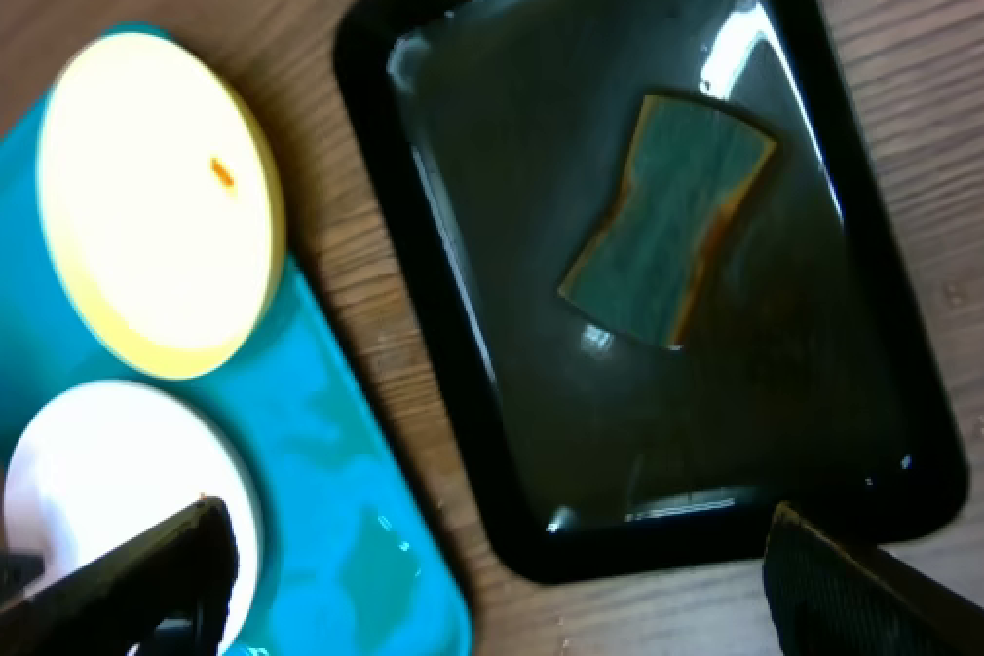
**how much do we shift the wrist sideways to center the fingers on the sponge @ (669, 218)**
Should be 66 mm to the right.

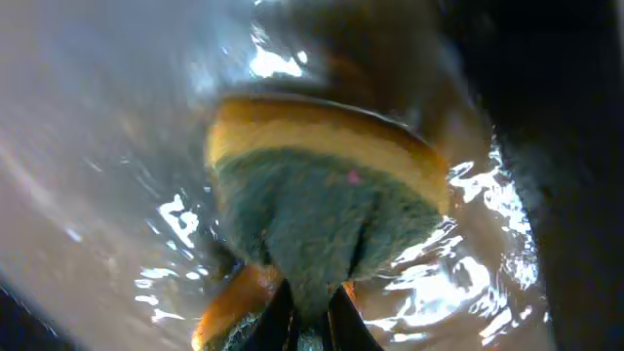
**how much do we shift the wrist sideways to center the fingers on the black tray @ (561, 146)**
Should be 66 mm to the right.

